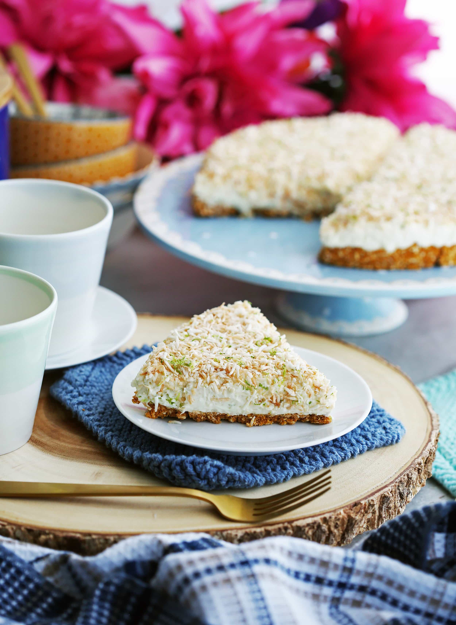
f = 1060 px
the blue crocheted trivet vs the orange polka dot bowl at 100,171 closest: The blue crocheted trivet.
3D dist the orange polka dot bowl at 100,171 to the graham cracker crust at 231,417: 35.9 cm.
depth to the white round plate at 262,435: 59.5 cm.
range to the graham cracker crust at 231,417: 60.5 cm.
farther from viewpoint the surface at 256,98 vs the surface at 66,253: The surface at 256,98.
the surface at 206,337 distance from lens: 62.6 cm.
